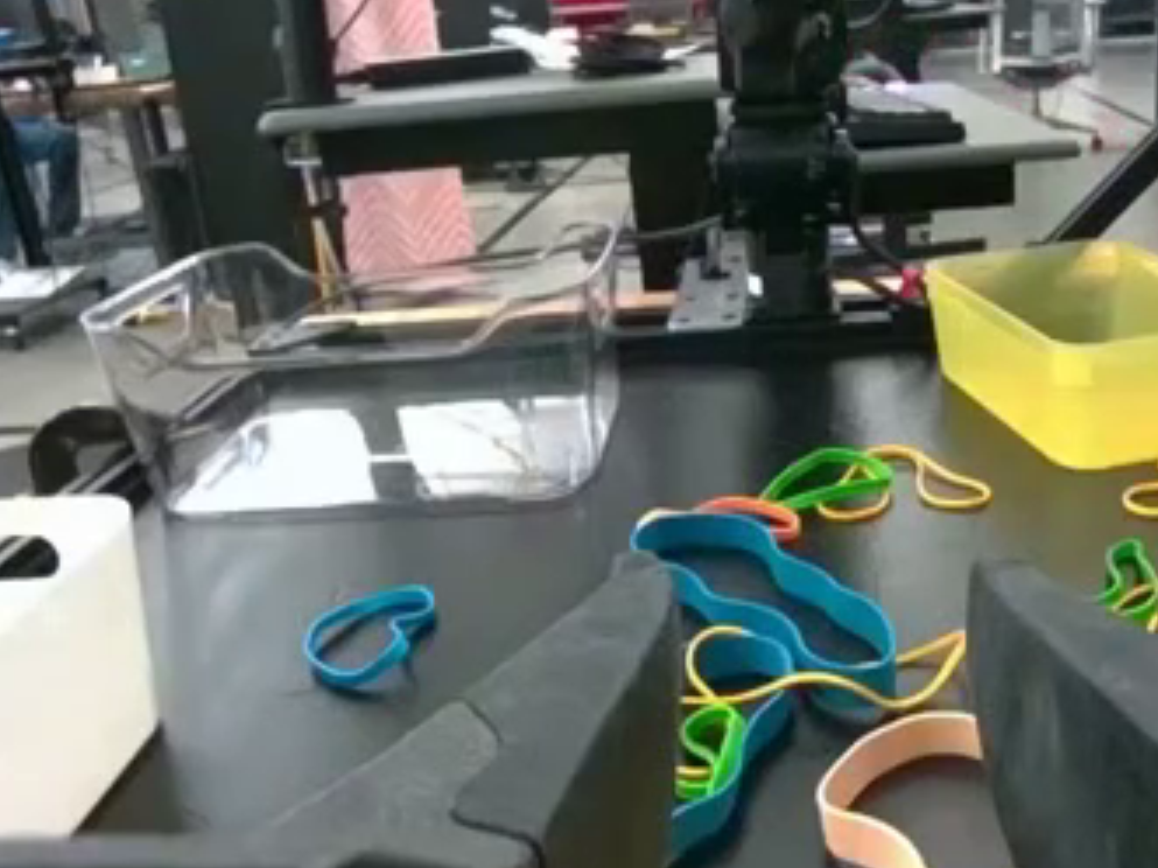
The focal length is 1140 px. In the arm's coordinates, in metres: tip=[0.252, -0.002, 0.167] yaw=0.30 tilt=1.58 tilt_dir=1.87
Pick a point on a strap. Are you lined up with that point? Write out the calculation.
Strap: at (407, 603)
Where the gripper would land if lowered straight down: below the image
Gap right in the image ≈ -0.153 m
Gap up in the image ≈ 0.321 m
Image right, in the arm's axes = (cos(yaw), sin(yaw)) = (cos(0.30), sin(0.30)) = (0.955, 0.296)
Image up, in the arm's axes = (-sin(yaw), cos(yaw)) = (-0.296, 0.955)
Move = gap right · image right + gap up · image up = -0.153 · (0.955, 0.296) + 0.321 · (-0.296, 0.955) = (-0.241, 0.261) m
Goal = tip + move = (0.252, -0.002) + (-0.241, 0.261) = (0.011, 0.259) m
Length of the move = √((-0.241)² + 0.261²) = 0.355 m
Lined up (within 0.02 m)? 0.355 ≥ 0.02, so no
